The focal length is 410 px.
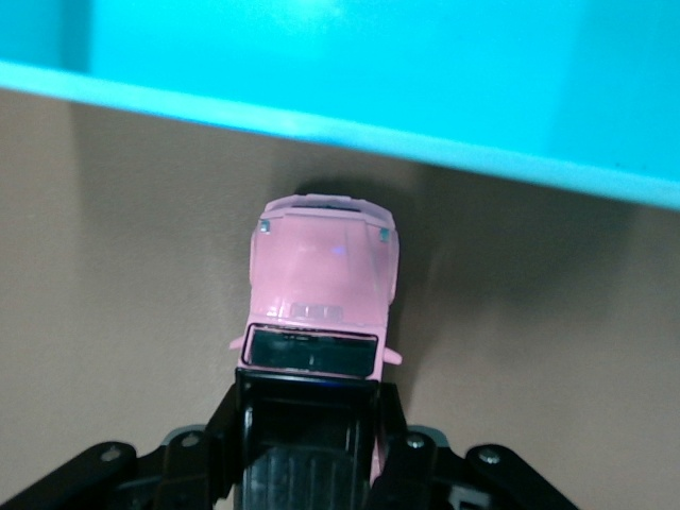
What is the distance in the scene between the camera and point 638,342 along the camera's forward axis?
6.63 inches

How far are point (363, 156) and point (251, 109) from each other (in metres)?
0.055

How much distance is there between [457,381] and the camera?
179mm

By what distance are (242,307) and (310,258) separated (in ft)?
0.201

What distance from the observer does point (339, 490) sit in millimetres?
128

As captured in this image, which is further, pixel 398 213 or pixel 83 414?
pixel 83 414

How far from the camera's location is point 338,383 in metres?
0.127

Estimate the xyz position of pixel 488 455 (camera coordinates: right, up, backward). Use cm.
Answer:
(3.8, -5.1, -10.6)

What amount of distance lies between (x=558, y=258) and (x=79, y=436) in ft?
0.782

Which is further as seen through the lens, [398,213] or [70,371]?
[70,371]

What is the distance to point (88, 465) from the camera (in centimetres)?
10.2

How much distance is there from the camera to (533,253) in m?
0.167

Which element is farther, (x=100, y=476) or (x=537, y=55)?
(x=537, y=55)

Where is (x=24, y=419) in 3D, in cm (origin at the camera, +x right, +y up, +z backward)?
(-15.8, -8.1, -20.3)

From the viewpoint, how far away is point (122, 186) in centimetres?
17.8

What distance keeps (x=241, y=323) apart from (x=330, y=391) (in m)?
0.070

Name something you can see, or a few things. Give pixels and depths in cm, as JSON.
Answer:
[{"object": "pink jeep toy", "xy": [324, 281], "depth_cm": 13.6}]

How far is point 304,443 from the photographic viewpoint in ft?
0.421
